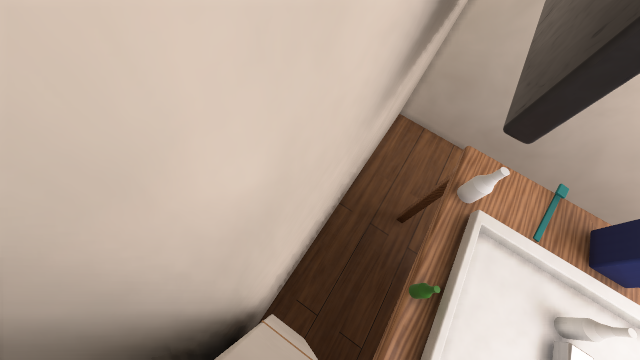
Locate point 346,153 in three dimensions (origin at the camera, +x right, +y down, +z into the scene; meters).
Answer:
(0.051, -0.051, 0.468)

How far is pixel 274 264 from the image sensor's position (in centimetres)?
46.7

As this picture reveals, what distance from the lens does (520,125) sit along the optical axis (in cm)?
36.9

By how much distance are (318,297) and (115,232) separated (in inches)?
56.47

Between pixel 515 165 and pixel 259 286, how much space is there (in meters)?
2.145

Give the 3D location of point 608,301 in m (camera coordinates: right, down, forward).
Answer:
(0.875, 0.369, 0.741)

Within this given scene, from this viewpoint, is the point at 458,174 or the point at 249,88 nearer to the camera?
the point at 249,88

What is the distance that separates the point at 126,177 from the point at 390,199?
5.670 feet

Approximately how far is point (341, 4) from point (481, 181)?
0.872 metres

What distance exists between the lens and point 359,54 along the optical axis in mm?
189

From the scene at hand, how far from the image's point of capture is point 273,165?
162mm

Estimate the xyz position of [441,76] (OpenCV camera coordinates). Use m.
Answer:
(0.836, -0.712, 1.681)

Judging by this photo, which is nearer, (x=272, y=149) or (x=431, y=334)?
(x=272, y=149)

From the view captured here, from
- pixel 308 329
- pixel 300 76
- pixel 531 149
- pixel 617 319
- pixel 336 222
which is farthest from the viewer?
pixel 531 149

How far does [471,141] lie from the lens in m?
1.911

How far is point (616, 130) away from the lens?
137.1cm

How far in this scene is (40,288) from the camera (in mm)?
64

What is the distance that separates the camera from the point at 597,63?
27.7 centimetres

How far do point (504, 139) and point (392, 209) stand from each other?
0.971 metres

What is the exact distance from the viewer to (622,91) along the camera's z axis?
1.244 metres

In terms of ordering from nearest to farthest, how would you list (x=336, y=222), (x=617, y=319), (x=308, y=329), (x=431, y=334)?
(x=431, y=334) → (x=617, y=319) → (x=308, y=329) → (x=336, y=222)

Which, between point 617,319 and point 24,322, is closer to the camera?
point 24,322

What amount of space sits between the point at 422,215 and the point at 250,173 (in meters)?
1.729
